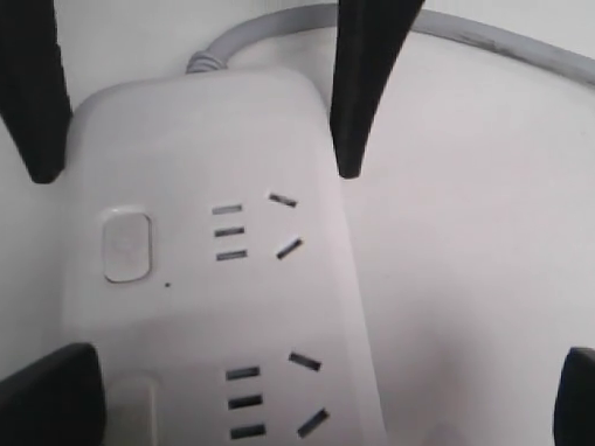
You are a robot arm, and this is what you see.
Prompt: L/R offset to the power strip from the tips?
A) left: 0.027 meters B) right: 0.027 meters
Response: A

Prompt: How far ahead of the fingertips is the power strip, measured along the gripper's pointing direction in meters?
Response: 0.019 meters

Prompt: Determine the vertical component, in the gripper camera image, of the power strip's offset from the gripper's pointing line.
A) up: 0.022 meters B) down: 0.022 meters
Response: A

